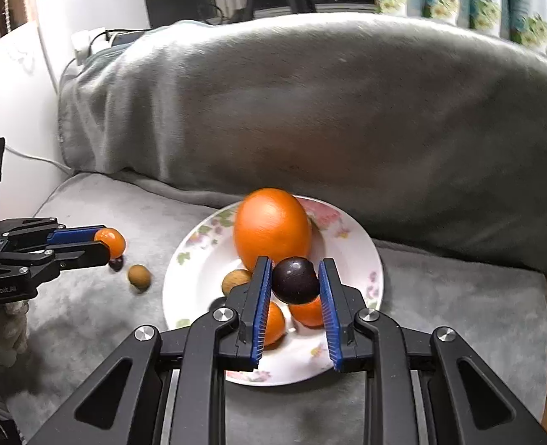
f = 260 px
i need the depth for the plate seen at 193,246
23.9cm
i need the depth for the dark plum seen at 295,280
11.8cm
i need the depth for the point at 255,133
21.2cm
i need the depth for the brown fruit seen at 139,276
23.3cm
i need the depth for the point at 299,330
19.0cm
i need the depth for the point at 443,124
13.5cm
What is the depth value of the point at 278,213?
19.5cm
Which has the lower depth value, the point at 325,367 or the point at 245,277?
the point at 325,367
